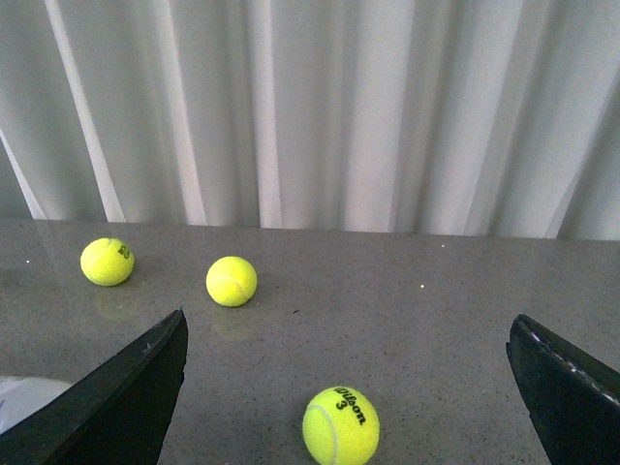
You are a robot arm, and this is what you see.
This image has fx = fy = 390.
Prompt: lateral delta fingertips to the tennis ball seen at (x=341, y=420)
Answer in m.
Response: 0.017 m to the right

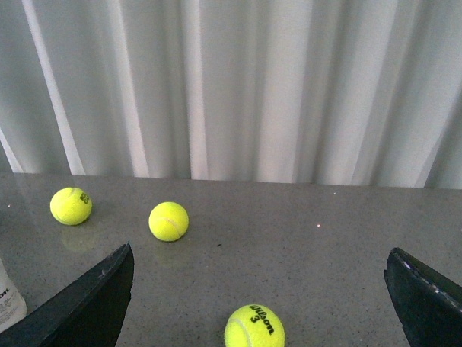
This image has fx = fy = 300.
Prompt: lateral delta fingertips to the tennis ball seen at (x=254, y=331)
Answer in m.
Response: 0.017 m to the right

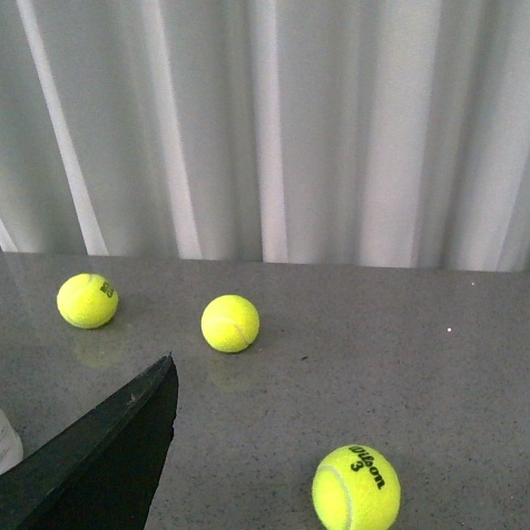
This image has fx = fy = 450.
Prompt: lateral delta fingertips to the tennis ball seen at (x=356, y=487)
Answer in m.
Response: 0.019 m to the right

